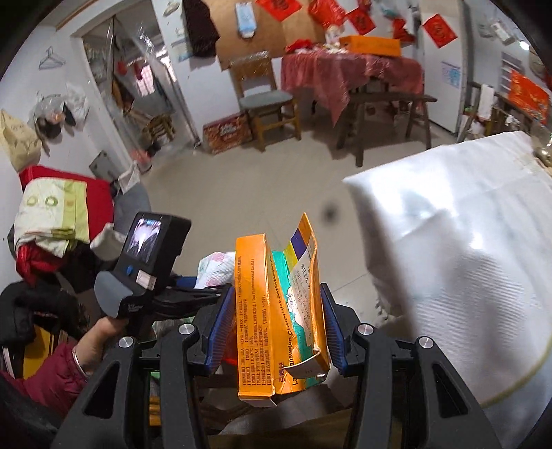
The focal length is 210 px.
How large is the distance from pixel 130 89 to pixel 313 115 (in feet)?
7.733

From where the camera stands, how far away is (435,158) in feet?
0.540

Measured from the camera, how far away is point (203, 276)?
0.191 m

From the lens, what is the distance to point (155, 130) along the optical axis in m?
2.284

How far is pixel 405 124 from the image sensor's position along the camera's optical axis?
1432 mm

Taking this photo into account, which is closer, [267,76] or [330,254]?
[330,254]

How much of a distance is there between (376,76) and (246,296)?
157.9 cm

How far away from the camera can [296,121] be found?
1.581 metres

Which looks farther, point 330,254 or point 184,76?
point 184,76

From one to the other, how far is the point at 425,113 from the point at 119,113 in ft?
10.798

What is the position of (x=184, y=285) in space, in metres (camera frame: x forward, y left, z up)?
(0.185, 0.089, -0.047)

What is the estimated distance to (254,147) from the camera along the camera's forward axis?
171.7cm

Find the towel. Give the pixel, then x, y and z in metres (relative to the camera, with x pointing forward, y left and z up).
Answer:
[216, 268], at (0.197, 0.059, -0.032)

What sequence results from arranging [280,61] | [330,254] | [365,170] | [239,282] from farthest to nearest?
[280,61], [365,170], [330,254], [239,282]

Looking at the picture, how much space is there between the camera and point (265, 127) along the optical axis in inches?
64.01

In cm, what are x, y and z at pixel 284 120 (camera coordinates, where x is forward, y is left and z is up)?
(177.0, -6.3, 106.4)

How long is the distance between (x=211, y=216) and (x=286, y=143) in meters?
0.848

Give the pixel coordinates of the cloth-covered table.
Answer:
(466,242)

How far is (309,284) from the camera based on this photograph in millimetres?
109
